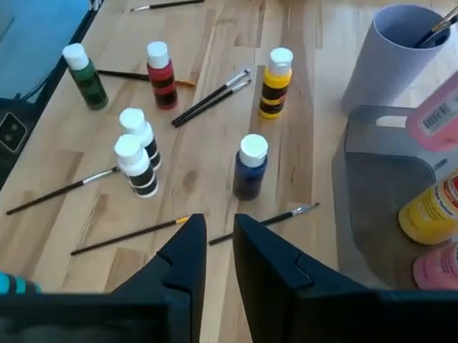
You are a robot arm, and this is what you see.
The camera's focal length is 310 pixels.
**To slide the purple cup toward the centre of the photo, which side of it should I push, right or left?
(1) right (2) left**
1

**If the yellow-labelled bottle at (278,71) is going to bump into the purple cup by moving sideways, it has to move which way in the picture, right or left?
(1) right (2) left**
1

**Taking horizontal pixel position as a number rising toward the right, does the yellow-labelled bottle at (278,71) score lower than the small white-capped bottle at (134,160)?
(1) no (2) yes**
1

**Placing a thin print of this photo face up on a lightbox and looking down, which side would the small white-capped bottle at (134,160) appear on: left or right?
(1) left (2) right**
1

